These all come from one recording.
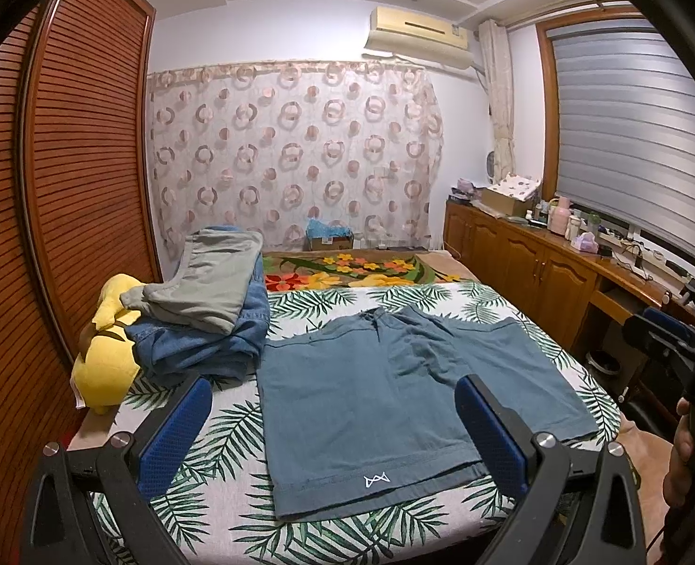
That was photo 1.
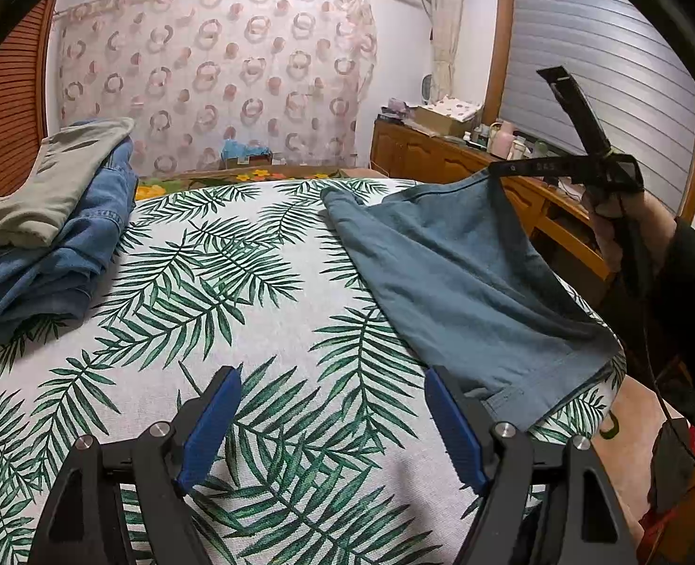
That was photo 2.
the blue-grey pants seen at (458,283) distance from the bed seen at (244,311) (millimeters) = 170
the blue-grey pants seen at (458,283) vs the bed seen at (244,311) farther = blue-grey pants
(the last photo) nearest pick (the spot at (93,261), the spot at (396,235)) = spot at (93,261)
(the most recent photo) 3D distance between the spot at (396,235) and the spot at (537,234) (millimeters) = 1200
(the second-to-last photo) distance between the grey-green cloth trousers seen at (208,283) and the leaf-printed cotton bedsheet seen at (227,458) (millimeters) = 210
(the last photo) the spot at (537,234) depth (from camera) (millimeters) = 1127
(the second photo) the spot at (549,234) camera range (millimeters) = 1036
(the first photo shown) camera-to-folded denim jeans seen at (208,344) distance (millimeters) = 290
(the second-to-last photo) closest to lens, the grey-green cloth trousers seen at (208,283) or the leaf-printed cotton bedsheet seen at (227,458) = leaf-printed cotton bedsheet
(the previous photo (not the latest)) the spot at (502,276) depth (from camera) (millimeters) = 1645
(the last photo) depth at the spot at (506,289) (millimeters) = 236
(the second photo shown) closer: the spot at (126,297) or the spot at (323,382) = spot at (323,382)
